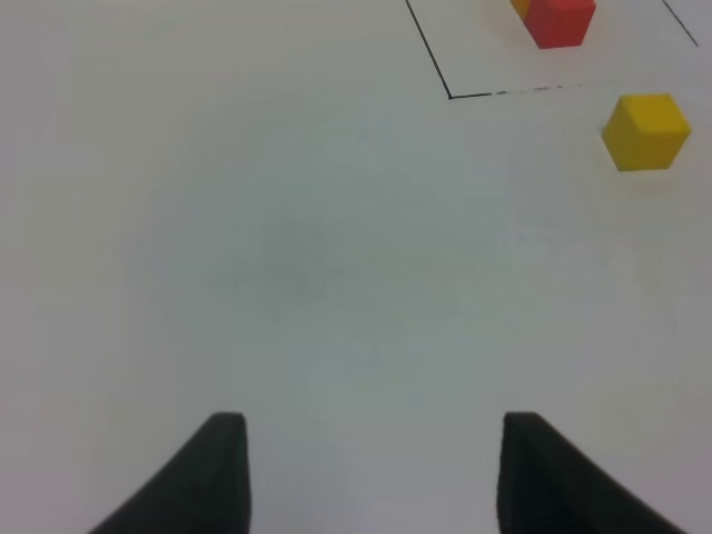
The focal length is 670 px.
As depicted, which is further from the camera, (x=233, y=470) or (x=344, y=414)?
(x=344, y=414)

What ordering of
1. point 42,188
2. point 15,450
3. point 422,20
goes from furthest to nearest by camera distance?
point 422,20, point 42,188, point 15,450

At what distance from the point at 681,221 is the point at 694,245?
0.069ft

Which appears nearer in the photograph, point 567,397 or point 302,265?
point 567,397

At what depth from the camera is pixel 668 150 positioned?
49.0 cm

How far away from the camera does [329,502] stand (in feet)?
1.097

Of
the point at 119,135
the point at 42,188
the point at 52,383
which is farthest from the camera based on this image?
the point at 119,135

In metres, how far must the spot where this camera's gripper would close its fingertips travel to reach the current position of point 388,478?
0.233

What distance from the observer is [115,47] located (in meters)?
0.552

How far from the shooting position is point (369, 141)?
19.81 inches

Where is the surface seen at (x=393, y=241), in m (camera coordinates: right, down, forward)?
(0.021, -0.019, 0.443)

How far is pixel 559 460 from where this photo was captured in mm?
100

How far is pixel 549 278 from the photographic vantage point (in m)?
0.434

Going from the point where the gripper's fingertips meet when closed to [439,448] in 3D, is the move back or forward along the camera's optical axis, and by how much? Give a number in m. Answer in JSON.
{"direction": "forward", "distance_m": 0.232}

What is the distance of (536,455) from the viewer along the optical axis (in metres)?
0.102

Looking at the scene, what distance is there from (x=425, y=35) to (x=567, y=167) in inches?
7.35

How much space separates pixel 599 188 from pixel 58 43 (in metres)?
0.438

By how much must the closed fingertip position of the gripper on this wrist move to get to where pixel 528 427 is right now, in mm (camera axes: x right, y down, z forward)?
(24, -4, -12)

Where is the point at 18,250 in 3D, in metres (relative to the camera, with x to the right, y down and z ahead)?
(-0.209, -0.013, 0.415)

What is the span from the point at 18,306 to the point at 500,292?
28.6 cm

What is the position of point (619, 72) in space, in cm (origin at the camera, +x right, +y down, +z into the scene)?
(21.8, -16.8, 57.7)

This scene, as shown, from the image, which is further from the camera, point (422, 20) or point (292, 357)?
point (422, 20)

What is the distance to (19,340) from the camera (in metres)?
0.377

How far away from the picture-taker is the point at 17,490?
0.326 meters

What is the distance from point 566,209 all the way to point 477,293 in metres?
0.105

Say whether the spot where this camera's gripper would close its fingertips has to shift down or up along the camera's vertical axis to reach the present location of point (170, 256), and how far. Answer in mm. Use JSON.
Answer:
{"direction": "up", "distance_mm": 39}

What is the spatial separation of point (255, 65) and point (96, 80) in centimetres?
12.3
